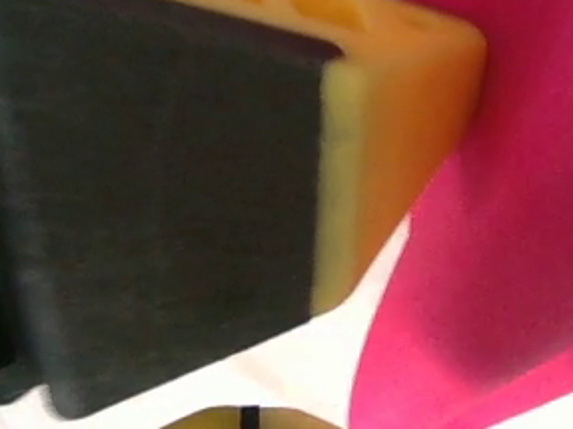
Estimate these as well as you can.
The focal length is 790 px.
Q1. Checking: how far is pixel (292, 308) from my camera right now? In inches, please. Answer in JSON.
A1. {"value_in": 3.7}

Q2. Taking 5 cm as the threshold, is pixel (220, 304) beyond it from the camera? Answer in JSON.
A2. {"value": true}

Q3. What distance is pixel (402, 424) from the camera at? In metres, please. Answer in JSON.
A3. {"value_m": 0.132}

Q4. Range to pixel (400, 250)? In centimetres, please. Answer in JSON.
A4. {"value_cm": 12.9}

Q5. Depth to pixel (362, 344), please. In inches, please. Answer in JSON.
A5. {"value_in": 5.5}

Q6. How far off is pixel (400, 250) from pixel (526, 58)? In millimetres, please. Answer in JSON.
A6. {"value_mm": 41}

